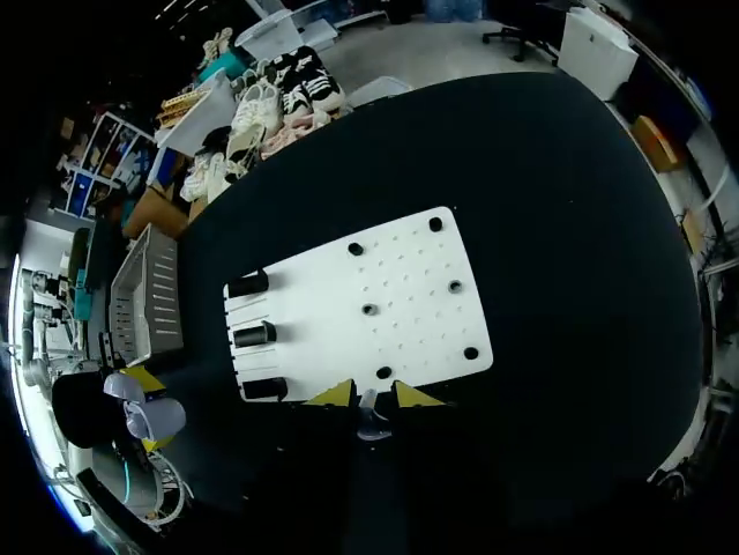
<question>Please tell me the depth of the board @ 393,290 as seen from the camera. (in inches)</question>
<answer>8.9</answer>
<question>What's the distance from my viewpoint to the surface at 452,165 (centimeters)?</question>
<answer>23.1</answer>
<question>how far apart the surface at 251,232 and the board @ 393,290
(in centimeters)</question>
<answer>21.5</answer>
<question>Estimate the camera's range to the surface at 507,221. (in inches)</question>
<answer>8.2</answer>
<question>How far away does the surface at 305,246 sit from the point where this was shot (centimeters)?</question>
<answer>26.7</answer>
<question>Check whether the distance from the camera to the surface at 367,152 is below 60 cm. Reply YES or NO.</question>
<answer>YES</answer>
